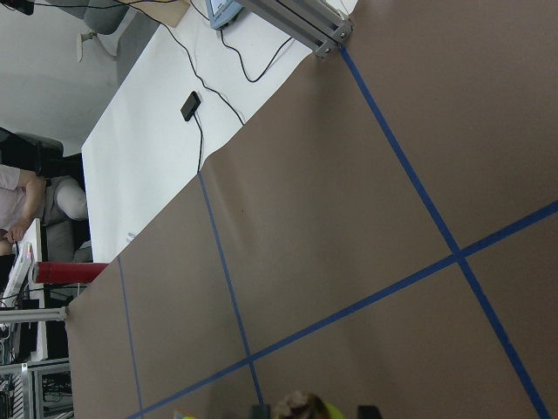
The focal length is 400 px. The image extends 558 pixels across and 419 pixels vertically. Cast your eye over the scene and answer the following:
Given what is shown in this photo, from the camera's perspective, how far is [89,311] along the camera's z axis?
117.7 centimetres

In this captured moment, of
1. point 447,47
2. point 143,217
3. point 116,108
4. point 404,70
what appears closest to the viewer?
point 447,47

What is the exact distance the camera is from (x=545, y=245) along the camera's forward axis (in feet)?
1.358

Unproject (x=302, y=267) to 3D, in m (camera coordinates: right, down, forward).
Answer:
(0.038, 0.094, 0.636)

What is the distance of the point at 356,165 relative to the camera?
586 mm

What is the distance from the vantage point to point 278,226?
0.682 meters

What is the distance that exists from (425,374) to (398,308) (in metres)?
0.082

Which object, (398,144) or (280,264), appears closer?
(398,144)

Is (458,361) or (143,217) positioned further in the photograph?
(143,217)

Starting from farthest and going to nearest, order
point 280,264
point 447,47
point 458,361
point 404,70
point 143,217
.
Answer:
point 143,217 → point 280,264 → point 404,70 → point 447,47 → point 458,361

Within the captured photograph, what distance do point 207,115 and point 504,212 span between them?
0.793 metres

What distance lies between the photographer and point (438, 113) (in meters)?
0.509

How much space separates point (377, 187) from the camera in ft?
1.836

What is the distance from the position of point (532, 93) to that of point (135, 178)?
1.133m

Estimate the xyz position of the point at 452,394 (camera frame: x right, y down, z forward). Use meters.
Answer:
(0.199, 0.213, 0.460)

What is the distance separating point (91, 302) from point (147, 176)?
0.405 metres

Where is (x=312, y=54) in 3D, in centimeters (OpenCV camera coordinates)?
(5.6, -25.5, 66.9)

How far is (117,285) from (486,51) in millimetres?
984

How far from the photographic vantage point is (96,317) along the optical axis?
1.140m

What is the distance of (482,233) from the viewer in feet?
1.502

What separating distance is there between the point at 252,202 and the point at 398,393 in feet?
1.276

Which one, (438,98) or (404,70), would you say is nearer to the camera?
(438,98)

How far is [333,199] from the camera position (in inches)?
23.95
